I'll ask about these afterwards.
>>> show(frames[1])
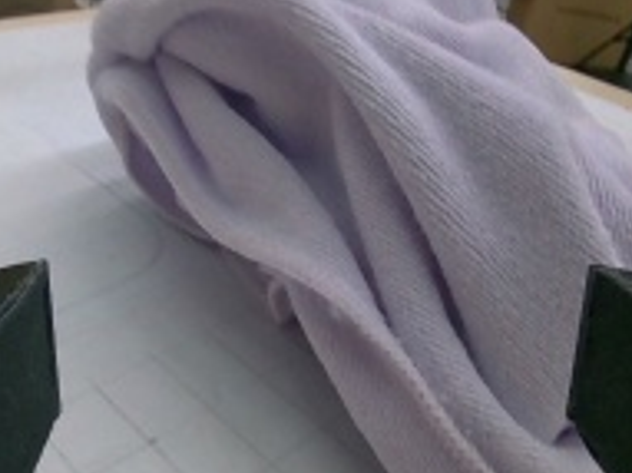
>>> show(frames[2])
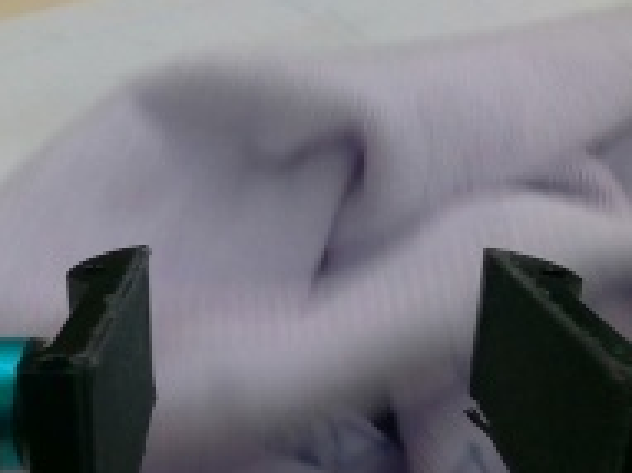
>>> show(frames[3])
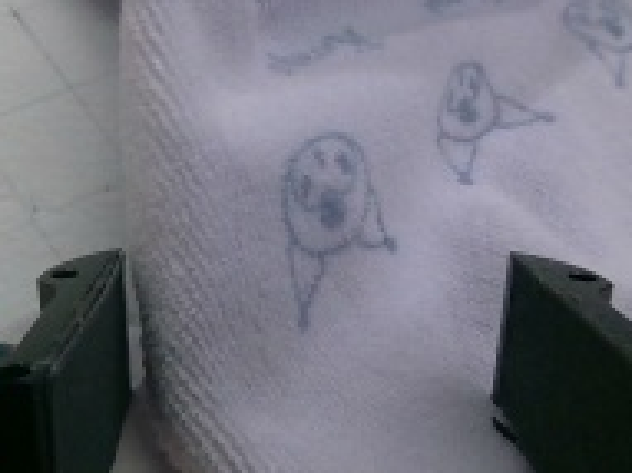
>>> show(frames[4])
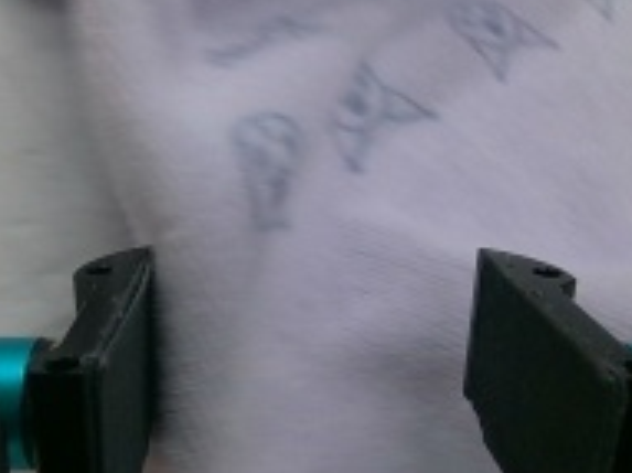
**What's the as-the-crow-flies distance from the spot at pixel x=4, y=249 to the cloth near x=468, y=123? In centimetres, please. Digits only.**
11.2

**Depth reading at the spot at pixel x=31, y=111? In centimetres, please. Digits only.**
13.6

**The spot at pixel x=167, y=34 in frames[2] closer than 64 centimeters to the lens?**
Yes.

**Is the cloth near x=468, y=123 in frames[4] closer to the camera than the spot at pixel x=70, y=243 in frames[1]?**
Yes.

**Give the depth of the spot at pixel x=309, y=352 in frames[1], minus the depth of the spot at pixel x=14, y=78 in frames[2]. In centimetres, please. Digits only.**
-4.3

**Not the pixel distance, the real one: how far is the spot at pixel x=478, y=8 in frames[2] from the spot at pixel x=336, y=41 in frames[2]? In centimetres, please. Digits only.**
8.1

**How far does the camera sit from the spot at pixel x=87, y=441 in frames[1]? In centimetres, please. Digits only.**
17.0

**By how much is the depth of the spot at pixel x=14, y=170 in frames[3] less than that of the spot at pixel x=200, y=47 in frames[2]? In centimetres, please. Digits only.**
16.7

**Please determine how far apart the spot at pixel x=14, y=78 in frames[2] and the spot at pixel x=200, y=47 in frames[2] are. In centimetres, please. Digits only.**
7.3

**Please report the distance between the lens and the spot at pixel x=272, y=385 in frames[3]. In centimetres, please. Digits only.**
9.3

